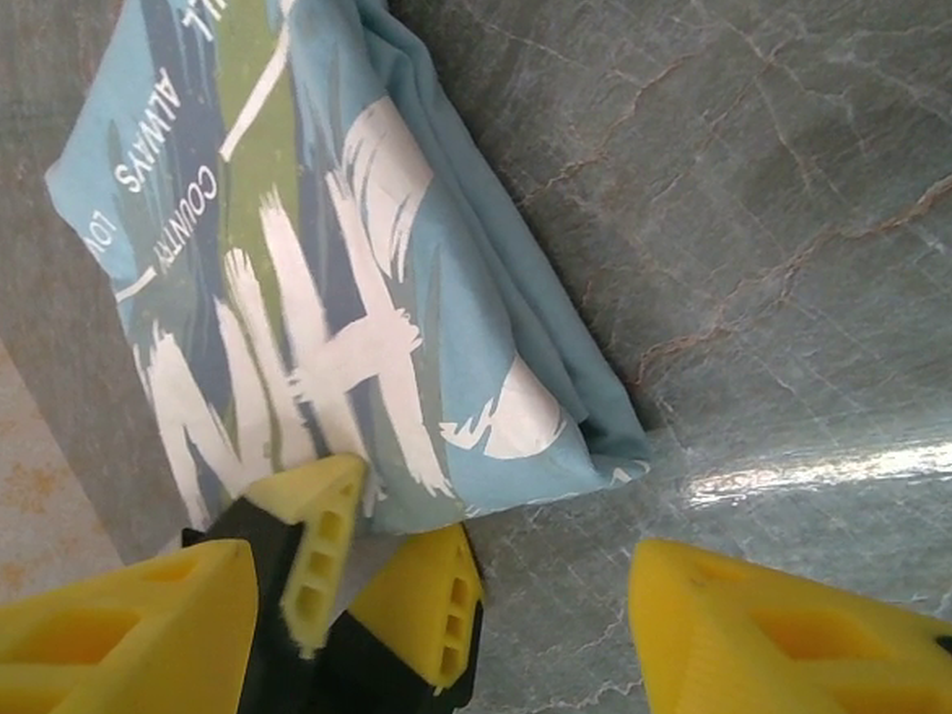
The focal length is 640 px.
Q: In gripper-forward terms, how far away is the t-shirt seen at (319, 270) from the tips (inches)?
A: 4.6in
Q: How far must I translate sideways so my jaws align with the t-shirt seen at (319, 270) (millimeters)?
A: left 37mm
